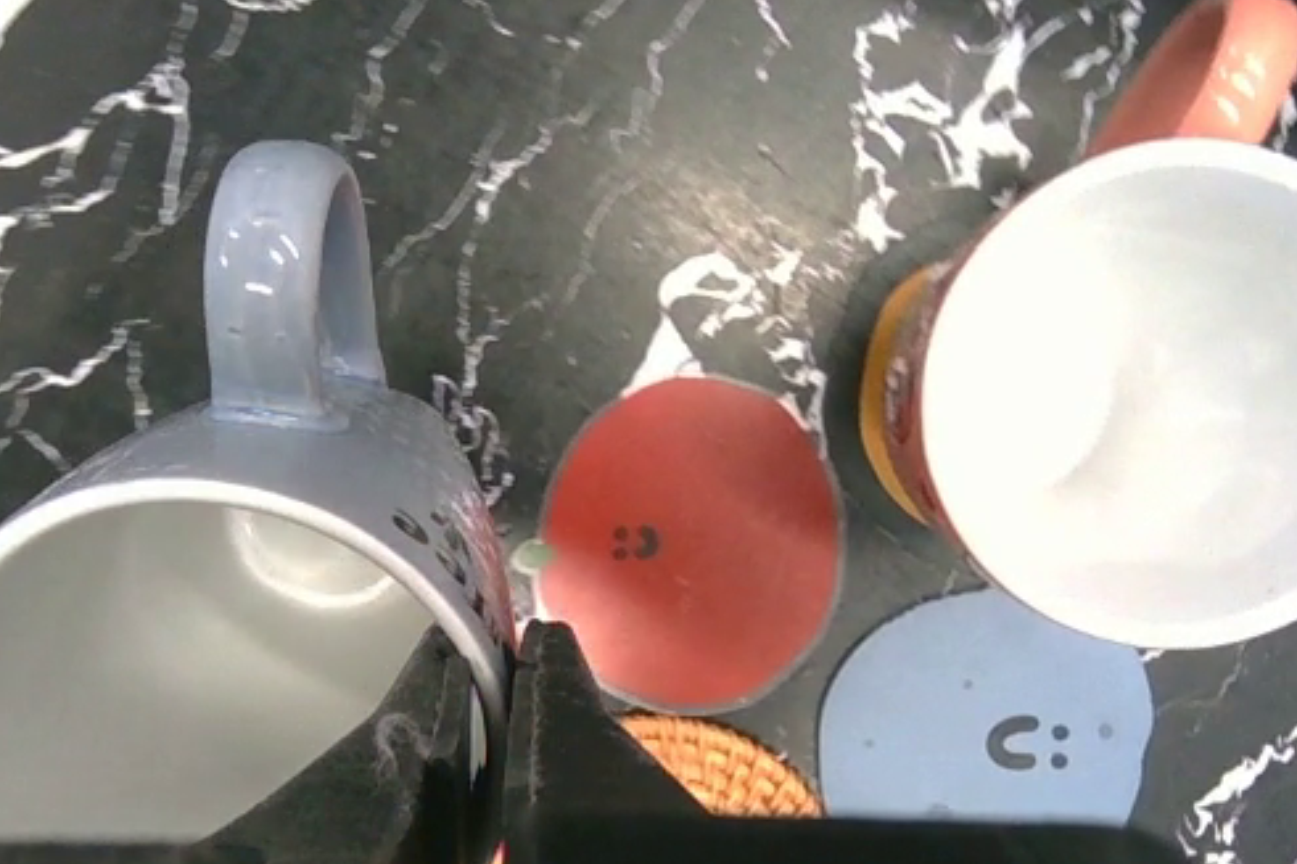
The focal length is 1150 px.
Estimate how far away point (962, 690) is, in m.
0.295
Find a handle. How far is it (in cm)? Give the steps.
Location: (289, 239)
Endpoints: (280, 144), (300, 421)
Apparent size = sqrt((300 - 280)^2 + (421 - 144)^2) = 278 px
Actual size: about 3.3 cm
Distance = focal length * actual size / apparent size = 1150 * 3.3 / 278 = 13.7 cm
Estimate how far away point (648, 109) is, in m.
0.287
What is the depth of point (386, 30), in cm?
29.0
